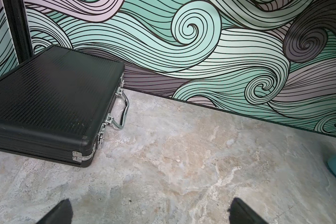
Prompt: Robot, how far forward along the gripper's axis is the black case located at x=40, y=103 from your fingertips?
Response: 20.4 cm or so.

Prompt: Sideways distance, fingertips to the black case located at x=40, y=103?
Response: 19.4 cm to the left, approximately.

